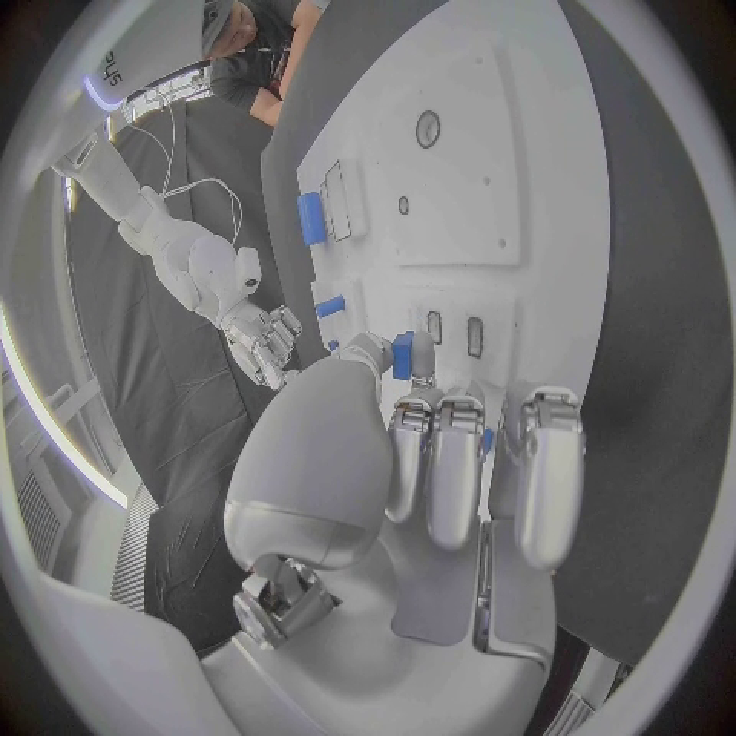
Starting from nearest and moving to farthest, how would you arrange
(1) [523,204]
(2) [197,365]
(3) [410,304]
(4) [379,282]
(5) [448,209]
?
1. (1) [523,204]
2. (5) [448,209]
3. (3) [410,304]
4. (4) [379,282]
5. (2) [197,365]

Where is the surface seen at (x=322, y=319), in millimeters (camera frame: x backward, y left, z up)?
(-341, 80, 66)

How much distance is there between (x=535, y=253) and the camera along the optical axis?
8.6 centimetres

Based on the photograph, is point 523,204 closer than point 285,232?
Yes

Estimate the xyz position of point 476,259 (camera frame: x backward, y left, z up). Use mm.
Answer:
(-111, -65, 53)

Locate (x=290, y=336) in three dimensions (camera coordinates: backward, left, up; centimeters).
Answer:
(-25.9, 10.4, 3.4)

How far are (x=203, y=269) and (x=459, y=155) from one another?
0.892 ft

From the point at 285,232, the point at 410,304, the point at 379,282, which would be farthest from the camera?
the point at 285,232

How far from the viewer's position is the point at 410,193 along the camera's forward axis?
131 millimetres

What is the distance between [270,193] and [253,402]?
39.20 inches

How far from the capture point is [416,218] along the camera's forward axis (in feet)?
0.445

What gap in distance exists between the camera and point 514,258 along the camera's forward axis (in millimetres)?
91

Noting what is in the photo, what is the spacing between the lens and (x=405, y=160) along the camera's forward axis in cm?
12.3

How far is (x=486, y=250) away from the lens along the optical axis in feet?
0.338

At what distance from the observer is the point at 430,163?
0.357ft

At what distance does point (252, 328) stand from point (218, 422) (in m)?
1.105

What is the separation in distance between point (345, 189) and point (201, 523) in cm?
125.2

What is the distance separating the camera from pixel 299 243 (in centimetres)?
37.7

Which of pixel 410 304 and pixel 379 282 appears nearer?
pixel 410 304

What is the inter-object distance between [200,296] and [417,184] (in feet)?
0.878

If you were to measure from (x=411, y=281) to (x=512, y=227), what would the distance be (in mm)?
96

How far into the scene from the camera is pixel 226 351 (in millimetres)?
957

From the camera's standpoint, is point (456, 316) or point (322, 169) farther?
point (322, 169)
